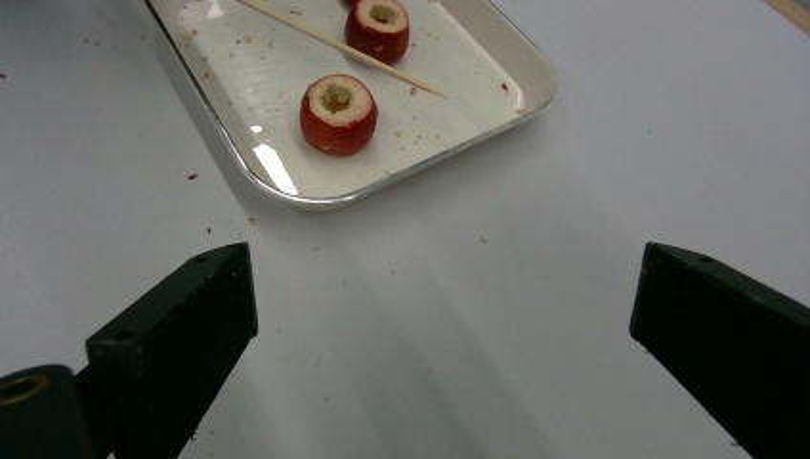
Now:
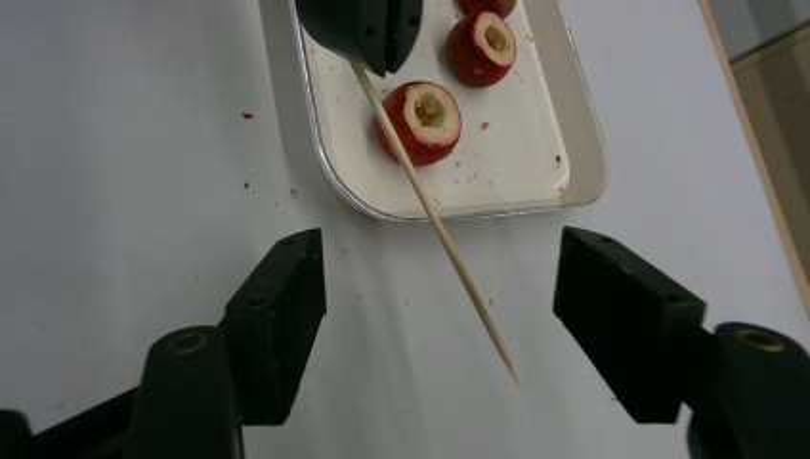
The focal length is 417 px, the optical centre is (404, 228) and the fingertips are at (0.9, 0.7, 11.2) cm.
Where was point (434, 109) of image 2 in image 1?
[345, 96]
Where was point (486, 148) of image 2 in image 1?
[422, 109]
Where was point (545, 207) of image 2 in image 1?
[494, 130]
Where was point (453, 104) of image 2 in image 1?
[356, 83]
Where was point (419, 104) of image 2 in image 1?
[328, 98]
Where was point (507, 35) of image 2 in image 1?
[393, 6]
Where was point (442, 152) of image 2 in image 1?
[366, 127]
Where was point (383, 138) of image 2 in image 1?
[311, 142]
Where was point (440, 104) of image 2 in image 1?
[345, 88]
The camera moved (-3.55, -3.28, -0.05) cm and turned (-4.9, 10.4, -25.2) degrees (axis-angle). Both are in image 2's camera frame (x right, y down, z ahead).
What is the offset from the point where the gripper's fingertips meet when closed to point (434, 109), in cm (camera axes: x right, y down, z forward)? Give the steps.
In image 1: (345, 96)
Lens distortion: small
With the camera's turn undone = (345, 96) rotated by (4.9, -10.4, 25.2) degrees = (339, 21)
Disparity in x = 339 − 434 = -95 px
Pixels from centre = 339 − 404 = -65 px
Depth = (focal length × move right − pixels from centre × move ahead) ÷ disparity = (417 × (-3.55) − (-65) × (-0.05)) ÷ (-95) = (-1480.35 − 3.25) ÷ (-95) = -1483.6 ÷ (-95) = 15.6 cm
Right of the camera = (x − centre x) × depth ÷ focal length = (434 − 404) × 15.6 ÷ 417 = 1.1 cm
Down from the camera = (y − centre y) × depth ÷ focal length = (109 − 228) × 15.6 ÷ 417 = -4.5 cm
Offset = (right, down, depth) − fingertips = (1.1, -4.5, 15.6) − (0.9, 0.7, 11.2) = (0.2, -5.2, 4.4) cm
Would the fingertips close on that exact spot? no
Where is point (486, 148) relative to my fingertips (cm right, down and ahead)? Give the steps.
In image 1: (422, 109)
Lens distortion: small
With the camera's turn undone = (422, 109) rotated by (4.9, -10.4, 25.2) degrees = (406, 74)
Disparity in x = 406 − 486 = -80 px
Pixels from centre = 406 − 404 = 2 px
Depth = (focal length × move right − pixels from centre × move ahead) ÷ disparity = (417 × (-3.55) − 2 × (-0.05)) ÷ (-80) = (-1480.35 − (-0.1)) ÷ (-80) = -1480.25 ÷ (-80) = 18.5 cm
Right of the camera = (x − centre x) × depth ÷ focal length = (486 − 404) × 18.5 ÷ 417 = 3.6 cm
Down from the camera = (y − centre y) × depth ÷ focal length = (148 − 228) × 18.5 ÷ 417 = -3.5 cm
Offset = (right, down, depth) − fingertips = (3.6, -3.5, 18.5) − (0.9, 0.7, 11.2) = (2.7, -4.2, 7.3) cm
Would the fingertips close on that exact spot? no
